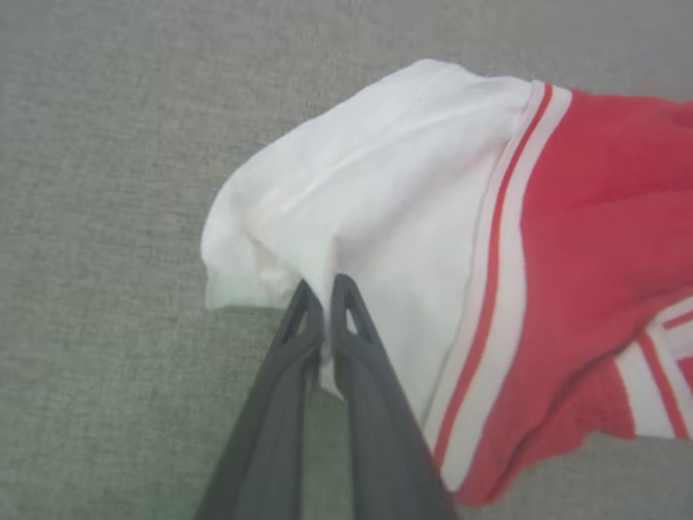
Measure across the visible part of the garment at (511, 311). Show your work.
Actual size ≈ 15.9 cm
Opposite edges: (483, 504), (546, 83)
Size in pixels = sqrt((546 - 483)^2 + (504 - 83)^2) = 426 px
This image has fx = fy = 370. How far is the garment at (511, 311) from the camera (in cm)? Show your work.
Depth = focal length * actual size / size in pixels = 370 * 15.9 / 426 = 13.8 cm
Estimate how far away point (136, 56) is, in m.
0.147
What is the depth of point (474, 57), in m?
0.177
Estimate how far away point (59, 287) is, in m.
0.116
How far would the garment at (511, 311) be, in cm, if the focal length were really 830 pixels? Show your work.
Depth = focal length * actual size / size in pixels = 830 * 15.9 / 426 = 31.0 cm
